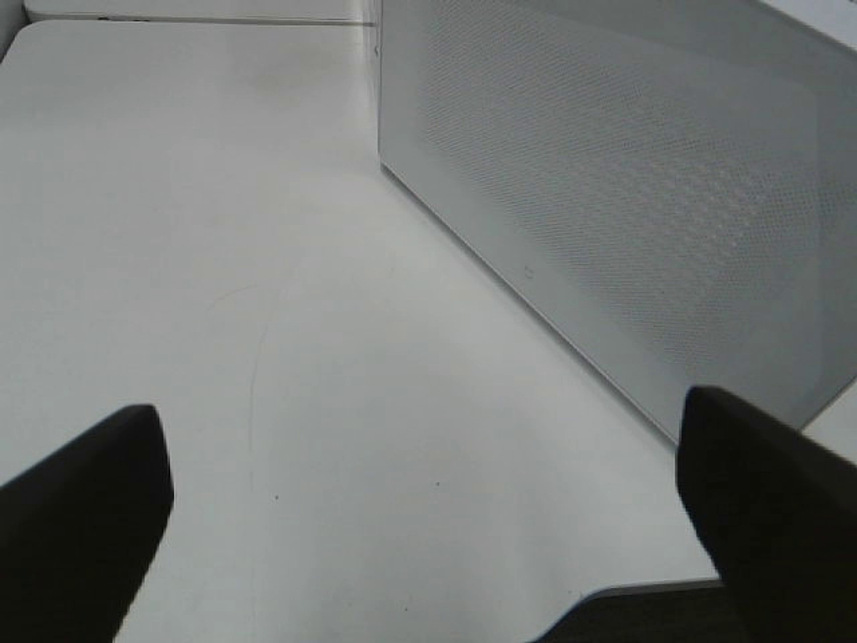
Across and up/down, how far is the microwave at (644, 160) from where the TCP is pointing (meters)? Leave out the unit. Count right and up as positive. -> (0.108, 0.019)
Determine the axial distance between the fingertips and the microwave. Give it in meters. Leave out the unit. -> 0.216
